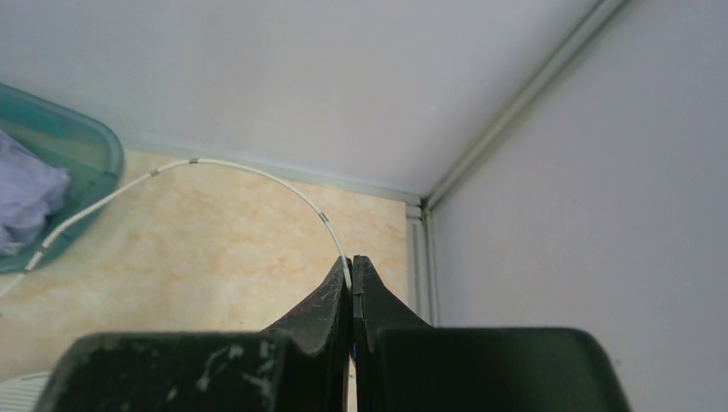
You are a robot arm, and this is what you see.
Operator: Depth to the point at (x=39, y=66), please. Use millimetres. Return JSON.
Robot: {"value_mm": 531}
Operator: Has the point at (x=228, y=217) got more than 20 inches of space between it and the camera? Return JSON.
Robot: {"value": true}
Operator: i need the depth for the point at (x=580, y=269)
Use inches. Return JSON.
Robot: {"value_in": 16.2}
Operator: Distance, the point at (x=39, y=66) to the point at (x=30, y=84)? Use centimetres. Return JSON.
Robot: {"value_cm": 5.0}
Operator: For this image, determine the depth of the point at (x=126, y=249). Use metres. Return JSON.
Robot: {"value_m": 0.548}
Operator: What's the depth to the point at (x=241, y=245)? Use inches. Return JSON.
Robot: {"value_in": 23.8}
